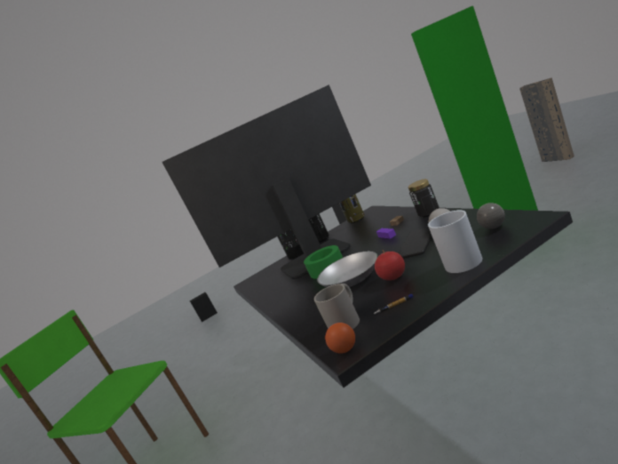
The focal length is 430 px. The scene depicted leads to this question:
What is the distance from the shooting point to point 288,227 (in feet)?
4.548

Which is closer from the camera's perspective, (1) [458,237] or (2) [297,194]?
(1) [458,237]

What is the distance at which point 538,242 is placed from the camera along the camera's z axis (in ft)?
3.053

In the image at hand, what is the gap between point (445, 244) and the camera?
2.980 feet

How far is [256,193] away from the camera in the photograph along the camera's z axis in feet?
4.402

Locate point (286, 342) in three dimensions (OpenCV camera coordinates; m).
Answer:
(-0.145, 0.707, 2.767)

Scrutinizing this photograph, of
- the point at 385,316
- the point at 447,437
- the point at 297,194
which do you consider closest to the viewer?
the point at 385,316

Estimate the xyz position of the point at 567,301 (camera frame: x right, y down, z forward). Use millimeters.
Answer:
(1161, 313, 1941)

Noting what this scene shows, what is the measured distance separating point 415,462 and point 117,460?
5.613 feet

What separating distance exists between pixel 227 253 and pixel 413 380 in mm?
1086

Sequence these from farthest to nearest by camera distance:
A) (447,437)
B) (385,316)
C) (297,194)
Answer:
(447,437) > (297,194) > (385,316)

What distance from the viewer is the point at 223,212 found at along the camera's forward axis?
1.315 metres

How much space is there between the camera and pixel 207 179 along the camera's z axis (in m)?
1.290

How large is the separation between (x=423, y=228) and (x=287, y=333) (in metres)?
0.516

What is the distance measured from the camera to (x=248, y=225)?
4.408 feet

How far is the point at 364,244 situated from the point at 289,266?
0.869 feet

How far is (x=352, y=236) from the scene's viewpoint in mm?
1478

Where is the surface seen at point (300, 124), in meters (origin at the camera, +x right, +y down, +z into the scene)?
(-0.027, -0.338, 1.365)

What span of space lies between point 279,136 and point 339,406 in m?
1.268

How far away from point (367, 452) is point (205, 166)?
3.975 ft

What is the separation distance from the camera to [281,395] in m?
2.248

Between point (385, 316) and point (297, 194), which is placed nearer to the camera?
point (385, 316)
